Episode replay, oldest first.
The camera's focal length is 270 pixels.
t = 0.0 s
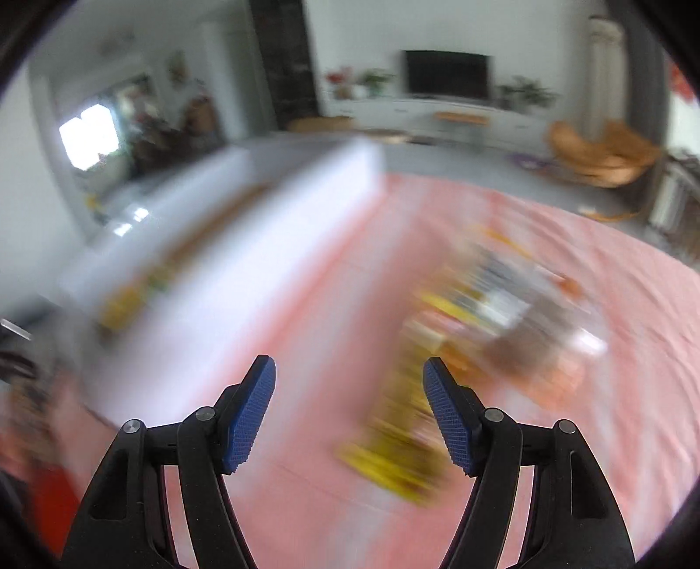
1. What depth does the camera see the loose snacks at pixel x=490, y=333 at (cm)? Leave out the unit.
20.4
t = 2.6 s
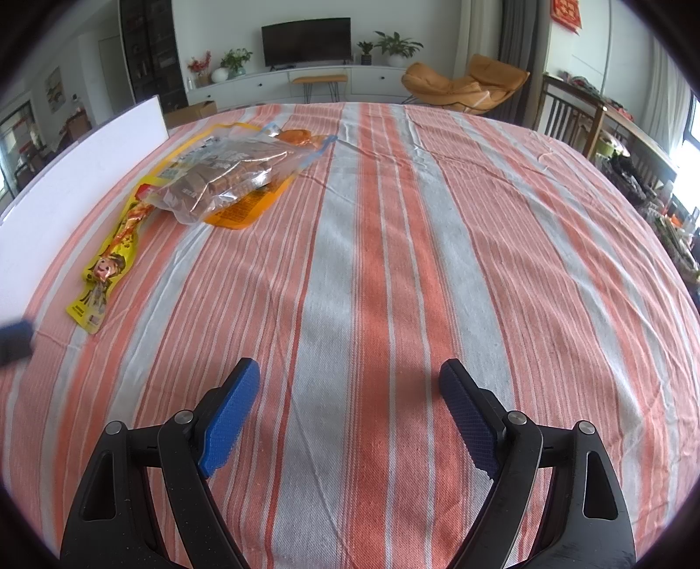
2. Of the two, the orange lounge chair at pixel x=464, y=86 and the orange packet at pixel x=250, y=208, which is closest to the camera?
orange packet
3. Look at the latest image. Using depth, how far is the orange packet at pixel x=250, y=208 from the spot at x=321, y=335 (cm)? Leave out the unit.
12.8
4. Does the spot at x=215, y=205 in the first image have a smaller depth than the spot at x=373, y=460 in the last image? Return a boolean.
false
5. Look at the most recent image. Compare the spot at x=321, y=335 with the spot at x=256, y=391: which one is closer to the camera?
spot at x=256, y=391
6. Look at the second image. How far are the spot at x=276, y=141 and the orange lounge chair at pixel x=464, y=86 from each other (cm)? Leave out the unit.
170.5
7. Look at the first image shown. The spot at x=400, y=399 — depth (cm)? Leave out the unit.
20.2
